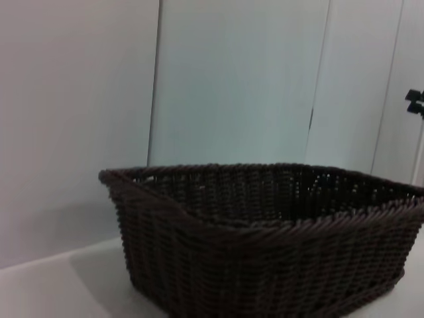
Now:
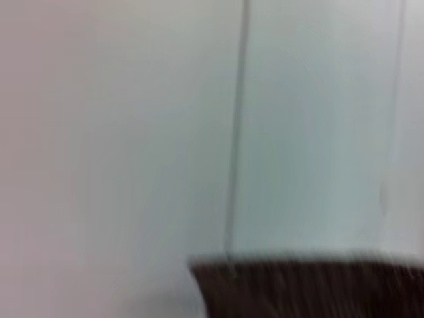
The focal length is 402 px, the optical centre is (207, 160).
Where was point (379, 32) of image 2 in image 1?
out of view
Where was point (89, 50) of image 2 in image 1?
out of view
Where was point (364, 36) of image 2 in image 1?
out of view
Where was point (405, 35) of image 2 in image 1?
out of view
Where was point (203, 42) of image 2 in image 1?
out of view
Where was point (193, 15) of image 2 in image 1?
out of view
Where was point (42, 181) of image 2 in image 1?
out of view
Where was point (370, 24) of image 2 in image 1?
out of view
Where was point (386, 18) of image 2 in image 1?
out of view
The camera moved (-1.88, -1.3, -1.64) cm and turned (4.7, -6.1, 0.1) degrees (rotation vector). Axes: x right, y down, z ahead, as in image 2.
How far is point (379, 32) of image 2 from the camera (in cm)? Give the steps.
In image 1: out of view, so can't triangulate
Estimated depth ~ 57.8 cm
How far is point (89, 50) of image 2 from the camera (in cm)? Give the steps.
In image 1: out of view, so can't triangulate
Estimated depth ~ 33.2 cm
